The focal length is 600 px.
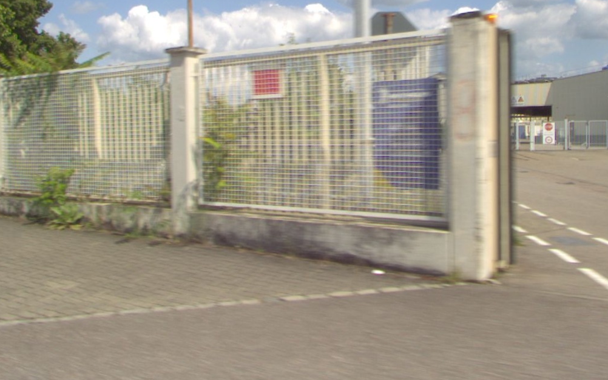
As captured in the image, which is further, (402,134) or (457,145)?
(402,134)

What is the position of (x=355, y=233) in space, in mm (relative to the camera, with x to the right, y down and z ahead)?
(556, 450, 6508)

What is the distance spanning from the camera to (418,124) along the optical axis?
6499 mm

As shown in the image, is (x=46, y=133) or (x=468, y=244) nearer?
(x=468, y=244)

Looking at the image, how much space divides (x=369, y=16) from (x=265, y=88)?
5.39ft

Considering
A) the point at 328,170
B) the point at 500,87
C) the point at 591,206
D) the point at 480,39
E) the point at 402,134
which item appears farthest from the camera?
the point at 591,206

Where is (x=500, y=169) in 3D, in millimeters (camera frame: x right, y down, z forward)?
(2007, -202, 6069)

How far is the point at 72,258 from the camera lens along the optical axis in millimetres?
7076

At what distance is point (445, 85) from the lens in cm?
584

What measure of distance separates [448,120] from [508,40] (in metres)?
1.00

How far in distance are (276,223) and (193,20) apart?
27.6ft

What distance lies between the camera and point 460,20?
5679 mm

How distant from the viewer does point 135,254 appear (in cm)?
717

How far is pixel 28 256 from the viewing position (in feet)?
23.7

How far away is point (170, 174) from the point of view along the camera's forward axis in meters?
8.92

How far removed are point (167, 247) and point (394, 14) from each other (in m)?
4.77

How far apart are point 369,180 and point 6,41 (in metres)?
25.5

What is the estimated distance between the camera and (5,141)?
1042 centimetres

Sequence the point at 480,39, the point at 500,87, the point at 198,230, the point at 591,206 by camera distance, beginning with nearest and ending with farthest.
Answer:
the point at 480,39
the point at 500,87
the point at 198,230
the point at 591,206

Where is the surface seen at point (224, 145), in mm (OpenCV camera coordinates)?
(-1028, -557, 7686)

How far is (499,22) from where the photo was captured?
6.34 meters

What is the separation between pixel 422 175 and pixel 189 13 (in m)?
9.23

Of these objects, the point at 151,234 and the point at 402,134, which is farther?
the point at 151,234
